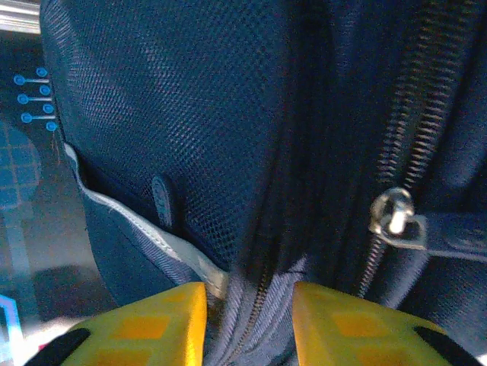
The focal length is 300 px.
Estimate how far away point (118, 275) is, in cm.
16.2
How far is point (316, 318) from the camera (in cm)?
6.7
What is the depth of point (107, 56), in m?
0.12
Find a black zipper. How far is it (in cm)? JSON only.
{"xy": [431, 68], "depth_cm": 6.1}
